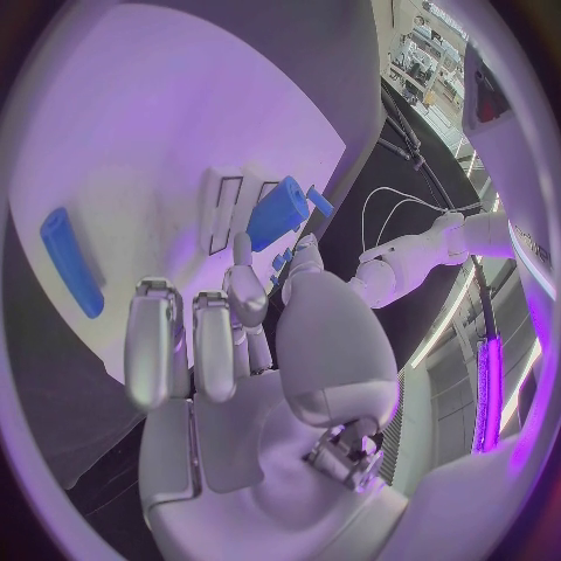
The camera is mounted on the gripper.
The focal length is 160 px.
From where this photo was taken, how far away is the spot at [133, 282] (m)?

Approximately 0.081 m

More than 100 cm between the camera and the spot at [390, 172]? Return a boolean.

False

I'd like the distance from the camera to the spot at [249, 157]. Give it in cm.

Approximately 10.4 cm

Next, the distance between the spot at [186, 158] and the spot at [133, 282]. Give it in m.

Approximately 0.073 m

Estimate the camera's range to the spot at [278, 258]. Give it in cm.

Approximately 28.6 cm

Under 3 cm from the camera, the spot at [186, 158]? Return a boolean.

False

